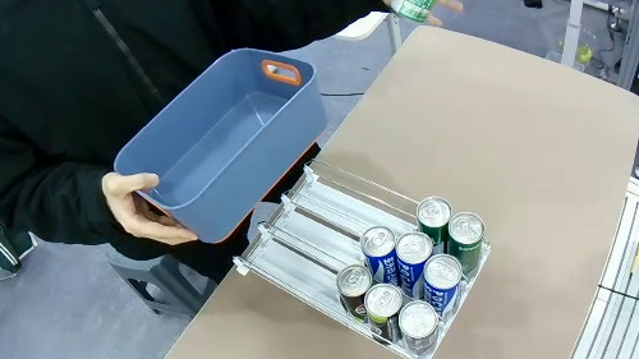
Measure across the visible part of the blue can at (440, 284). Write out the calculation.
True size ≈ 4.5 cm
Edges: (424, 284), (458, 284)
Size in pixels = 458 - 424 = 34 px
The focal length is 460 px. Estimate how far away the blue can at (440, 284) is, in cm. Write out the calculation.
Depth = focal length × true size / size in pixels = 460 × 4.5 / 34 = 60.9 cm
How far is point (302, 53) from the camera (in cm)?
253.8
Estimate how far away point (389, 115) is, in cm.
93.3
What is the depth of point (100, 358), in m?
1.854
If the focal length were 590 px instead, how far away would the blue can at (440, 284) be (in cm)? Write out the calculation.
Depth = focal length × true size / size in pixels = 590 × 4.5 / 34 = 78.1 cm
